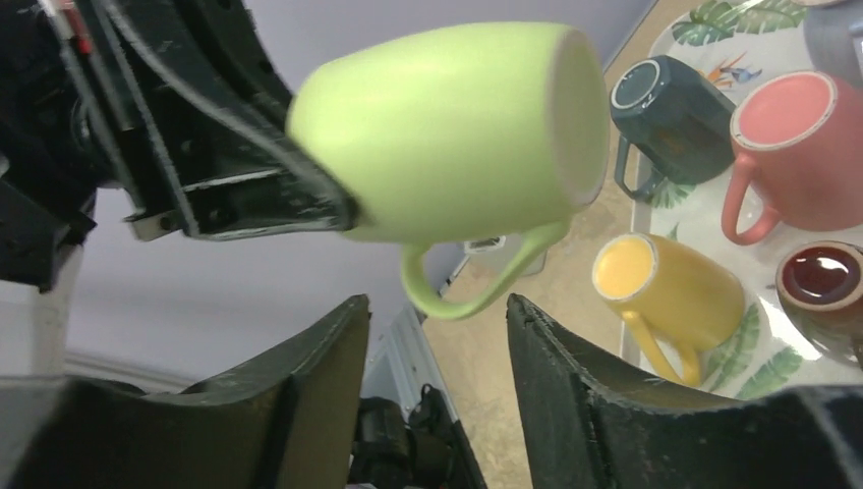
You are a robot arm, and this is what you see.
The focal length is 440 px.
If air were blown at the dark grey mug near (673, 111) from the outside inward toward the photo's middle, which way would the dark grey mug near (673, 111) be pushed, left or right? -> left
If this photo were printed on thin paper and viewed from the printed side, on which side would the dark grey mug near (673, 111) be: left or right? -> right
